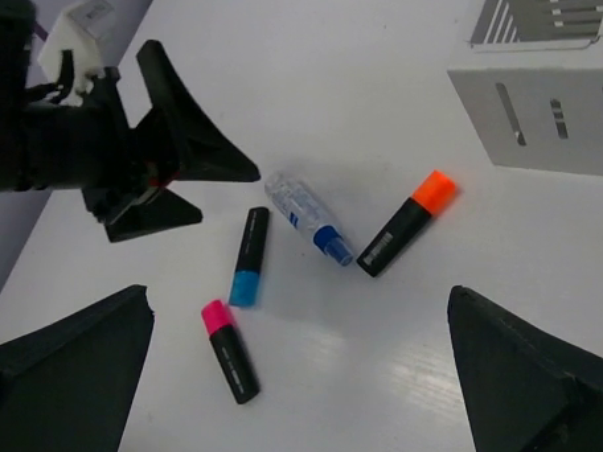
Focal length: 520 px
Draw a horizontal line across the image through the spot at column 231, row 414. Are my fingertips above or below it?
above
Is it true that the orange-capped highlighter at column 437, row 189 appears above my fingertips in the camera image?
yes
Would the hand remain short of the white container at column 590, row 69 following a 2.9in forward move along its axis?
yes
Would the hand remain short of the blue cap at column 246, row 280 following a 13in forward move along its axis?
no
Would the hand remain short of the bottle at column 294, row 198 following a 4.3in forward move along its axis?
yes
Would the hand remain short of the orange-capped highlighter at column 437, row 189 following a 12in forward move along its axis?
no
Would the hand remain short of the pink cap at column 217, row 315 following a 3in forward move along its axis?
yes
